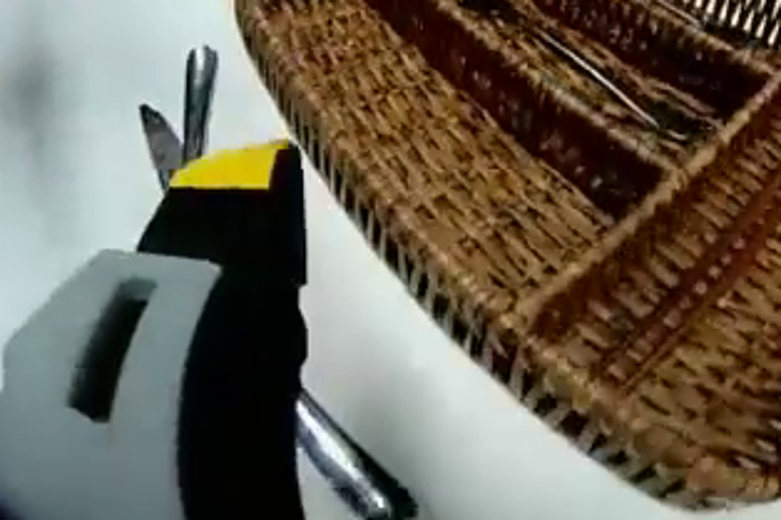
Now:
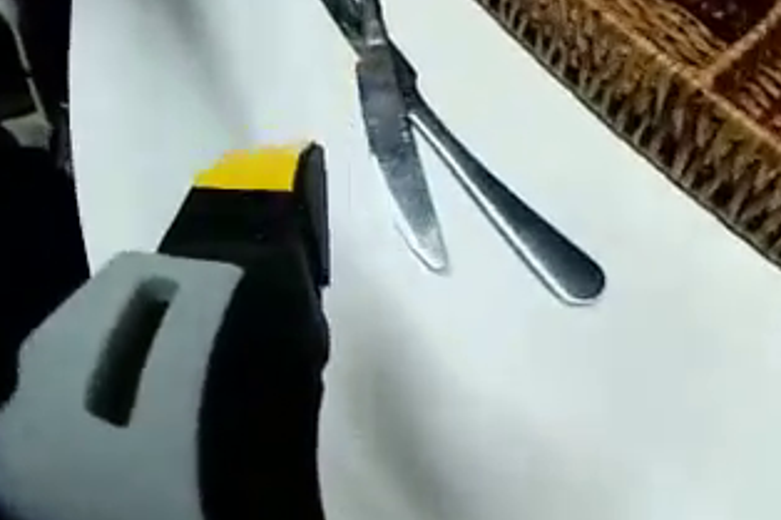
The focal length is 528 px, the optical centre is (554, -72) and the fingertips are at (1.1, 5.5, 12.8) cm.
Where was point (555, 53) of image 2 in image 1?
[373, 233]
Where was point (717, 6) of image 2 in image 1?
[595, 171]
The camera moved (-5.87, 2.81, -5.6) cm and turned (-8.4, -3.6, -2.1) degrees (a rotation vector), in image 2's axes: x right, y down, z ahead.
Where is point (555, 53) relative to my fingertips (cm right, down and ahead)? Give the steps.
Match in image 1: (373, 233)
Lens distortion: too large to triangulate
Depth ≈ 23.4 cm
Right of the camera ≈ 0.1 cm
Down from the camera ≈ 5.7 cm
Offset = (right, down, depth) − fingertips = (0.1, 5.7, 23.4) − (1.1, 5.5, 12.8) = (-1.0, 0.2, 10.6) cm
Between the fingers? no
